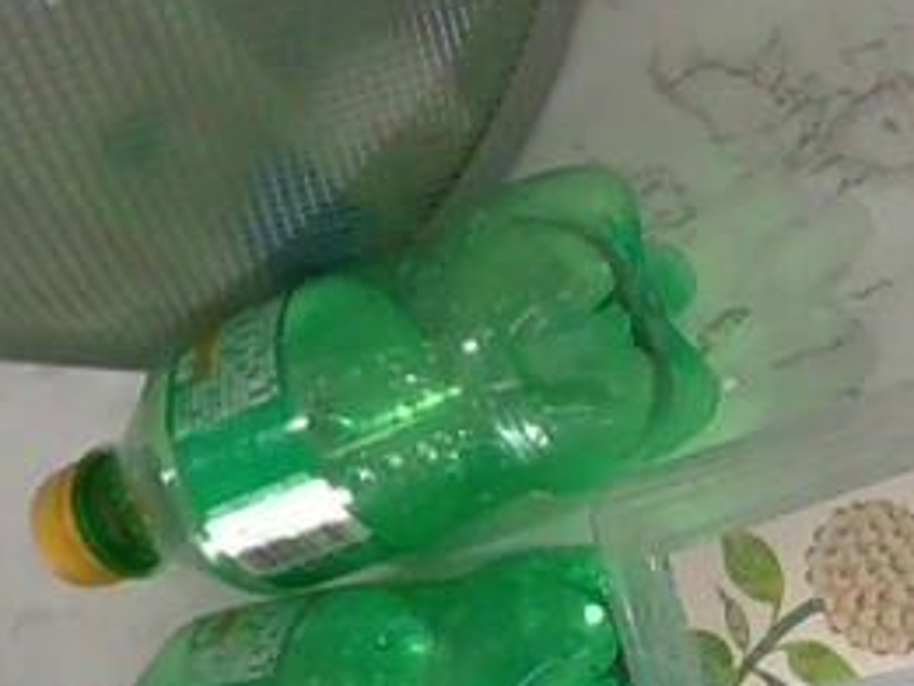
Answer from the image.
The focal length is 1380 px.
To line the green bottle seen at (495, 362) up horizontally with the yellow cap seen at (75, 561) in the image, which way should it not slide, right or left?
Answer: right
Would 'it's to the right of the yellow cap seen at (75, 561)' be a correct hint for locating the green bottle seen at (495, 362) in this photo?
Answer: yes
